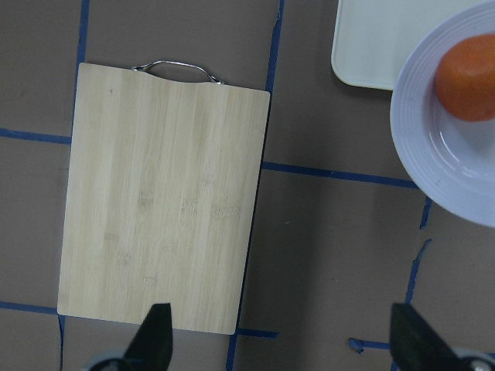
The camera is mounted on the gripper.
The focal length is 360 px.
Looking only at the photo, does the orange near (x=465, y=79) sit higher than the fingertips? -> Yes.
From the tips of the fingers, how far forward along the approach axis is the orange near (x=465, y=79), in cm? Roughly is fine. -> About 16 centimeters.
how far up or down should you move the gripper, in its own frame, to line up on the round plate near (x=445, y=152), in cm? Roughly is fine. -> Up by 7 centimeters.
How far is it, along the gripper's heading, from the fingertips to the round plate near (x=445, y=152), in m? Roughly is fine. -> About 0.19 meters.
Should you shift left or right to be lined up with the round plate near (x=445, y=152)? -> Right.
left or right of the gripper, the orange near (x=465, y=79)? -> Right.
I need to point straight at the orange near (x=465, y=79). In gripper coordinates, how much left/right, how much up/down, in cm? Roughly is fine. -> Right by 17 centimeters and up by 13 centimeters.
